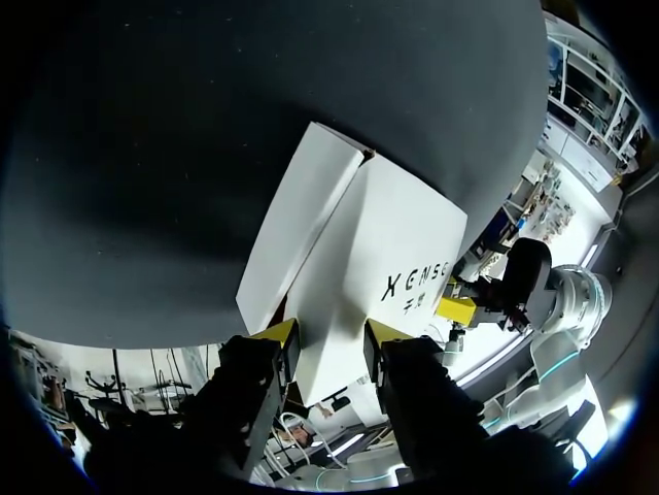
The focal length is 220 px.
The distance between the lens and the box located at [381, 227] is 10.5 centimetres.
The spot at pixel [442, 78] and the box located at [381, 227] are 12.2 centimetres apart.
The picture puts the spot at pixel [482, 350] at a depth of 351.8 centimetres.
The camera is separated from the spot at pixel [278, 86] by 7.4 centimetres.
Checking the spot at pixel [348, 157] against the spot at pixel [299, 301], the one with less depth is the spot at pixel [348, 157].
